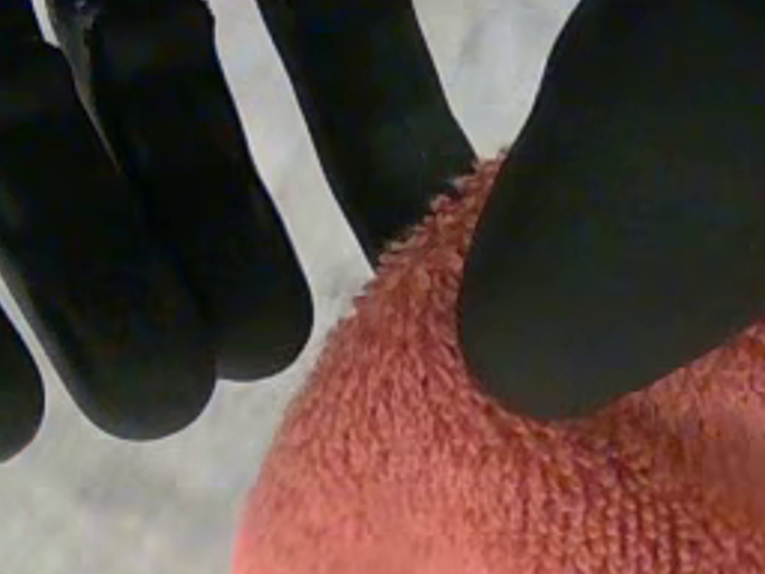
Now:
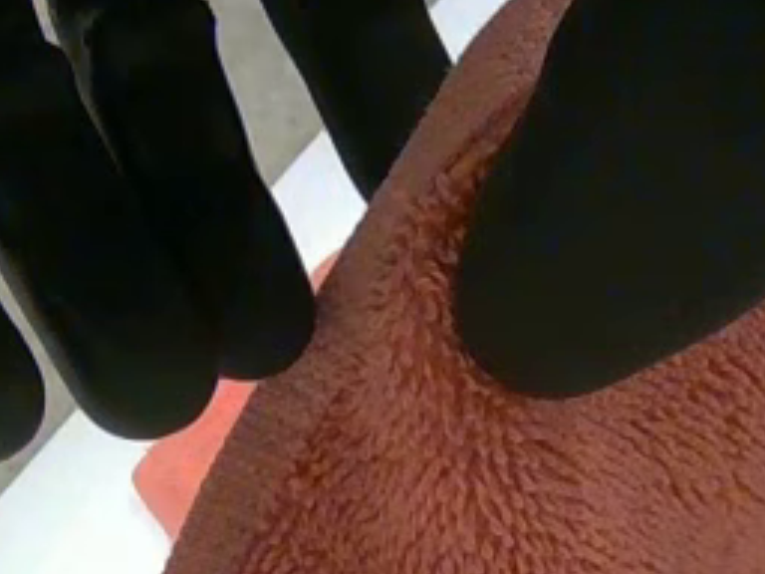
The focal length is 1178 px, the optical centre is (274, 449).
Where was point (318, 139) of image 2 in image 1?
out of view
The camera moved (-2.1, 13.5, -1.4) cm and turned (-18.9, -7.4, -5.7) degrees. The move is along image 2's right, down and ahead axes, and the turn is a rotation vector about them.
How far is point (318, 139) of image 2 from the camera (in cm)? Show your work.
In image 1: out of view, so can't triangulate
Estimated depth ≈ 65.0 cm
